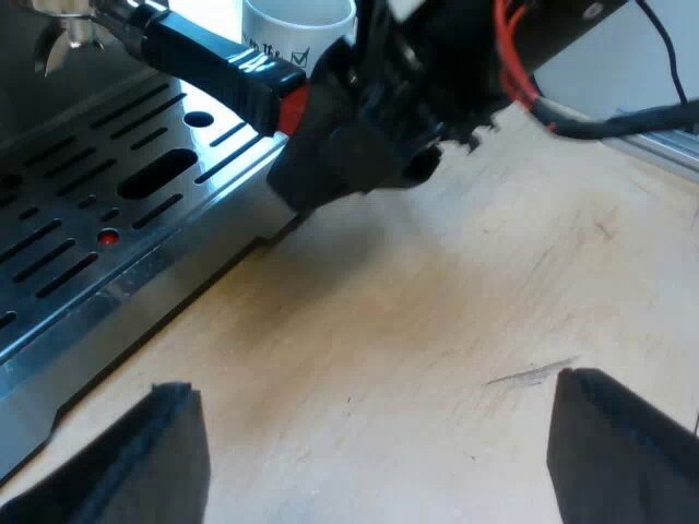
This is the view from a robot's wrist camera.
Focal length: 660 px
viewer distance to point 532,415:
0.376 m
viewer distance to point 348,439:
0.347 m
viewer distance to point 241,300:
0.399 m
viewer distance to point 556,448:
0.116 m
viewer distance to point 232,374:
0.362 m
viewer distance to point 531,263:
0.464 m
